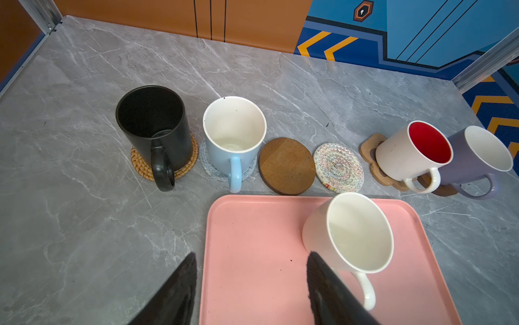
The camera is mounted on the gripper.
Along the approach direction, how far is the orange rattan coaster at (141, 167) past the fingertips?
Around 20.0 cm forward.

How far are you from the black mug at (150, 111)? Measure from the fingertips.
It's 26.3 cm.

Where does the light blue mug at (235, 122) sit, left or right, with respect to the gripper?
It's left for the light blue mug at (235, 122).

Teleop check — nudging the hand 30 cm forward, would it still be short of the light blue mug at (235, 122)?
no

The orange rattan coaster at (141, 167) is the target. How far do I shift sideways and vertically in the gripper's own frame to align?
Shift 17.8 cm left and 5.6 cm down.

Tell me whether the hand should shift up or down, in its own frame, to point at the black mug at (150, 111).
Shift up.

